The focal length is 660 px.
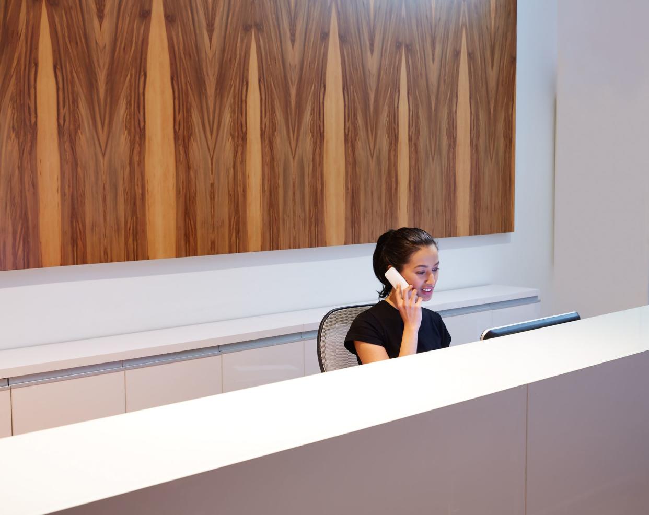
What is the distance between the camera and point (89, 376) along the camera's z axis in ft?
9.35

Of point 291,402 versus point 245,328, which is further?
point 245,328

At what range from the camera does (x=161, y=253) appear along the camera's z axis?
3.33 metres

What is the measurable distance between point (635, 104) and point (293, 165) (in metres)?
2.51

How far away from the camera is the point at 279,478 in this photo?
884 mm

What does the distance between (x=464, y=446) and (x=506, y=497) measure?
0.15 meters

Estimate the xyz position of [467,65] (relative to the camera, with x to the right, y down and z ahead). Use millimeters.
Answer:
(979, -1315, 4512)

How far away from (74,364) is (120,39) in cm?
153

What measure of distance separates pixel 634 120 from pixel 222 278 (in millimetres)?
3057

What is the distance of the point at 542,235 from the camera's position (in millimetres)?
5188

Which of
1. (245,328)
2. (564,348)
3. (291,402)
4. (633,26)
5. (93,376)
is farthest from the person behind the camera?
(633,26)

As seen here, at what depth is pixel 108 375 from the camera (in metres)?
2.90

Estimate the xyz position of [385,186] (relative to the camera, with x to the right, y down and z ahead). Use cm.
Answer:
(38, -45, 413)

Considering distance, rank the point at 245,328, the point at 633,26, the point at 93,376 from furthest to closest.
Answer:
the point at 633,26 → the point at 245,328 → the point at 93,376

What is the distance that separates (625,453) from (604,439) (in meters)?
0.09

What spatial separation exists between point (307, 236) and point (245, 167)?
56 centimetres

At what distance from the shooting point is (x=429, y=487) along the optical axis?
1.04 metres

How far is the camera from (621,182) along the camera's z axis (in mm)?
4680

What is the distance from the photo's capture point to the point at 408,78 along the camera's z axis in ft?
13.8

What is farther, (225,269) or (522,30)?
(522,30)

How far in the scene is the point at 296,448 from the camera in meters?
0.90

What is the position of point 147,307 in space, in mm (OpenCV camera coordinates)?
(-904, 255, 3379)

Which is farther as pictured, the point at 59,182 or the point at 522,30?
the point at 522,30
